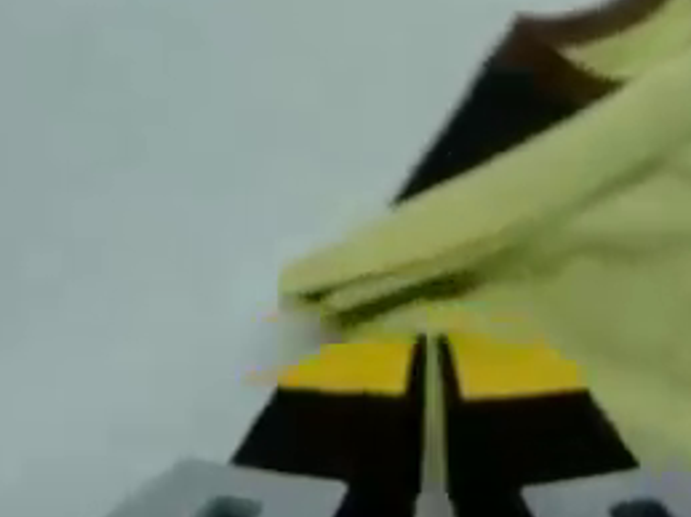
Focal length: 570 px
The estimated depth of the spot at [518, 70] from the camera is 7.9 inches.
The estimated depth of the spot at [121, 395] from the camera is 7.0 inches.
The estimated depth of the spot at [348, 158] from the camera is 8.1 inches.
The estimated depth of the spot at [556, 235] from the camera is 7.0 inches.
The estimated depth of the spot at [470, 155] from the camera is 7.6 inches.
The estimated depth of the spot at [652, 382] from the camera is 6.5 inches.
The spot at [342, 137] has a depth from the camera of 8.2 inches.
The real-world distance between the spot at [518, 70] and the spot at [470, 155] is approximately 1.7 inches.
